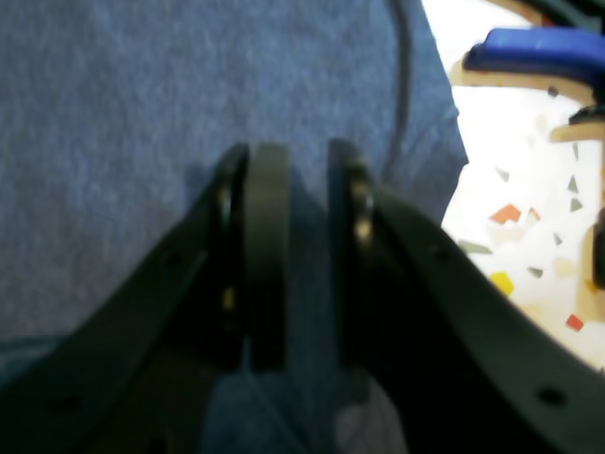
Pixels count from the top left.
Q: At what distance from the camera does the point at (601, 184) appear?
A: Roughly 10.9 in
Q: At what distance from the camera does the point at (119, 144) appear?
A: Roughly 8.4 in
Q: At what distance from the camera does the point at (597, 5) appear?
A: Roughly 10.7 in
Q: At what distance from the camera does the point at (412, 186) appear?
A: Roughly 9.7 in
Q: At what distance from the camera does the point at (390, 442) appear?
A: Roughly 8.8 in
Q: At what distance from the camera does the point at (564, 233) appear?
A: Roughly 10.4 in
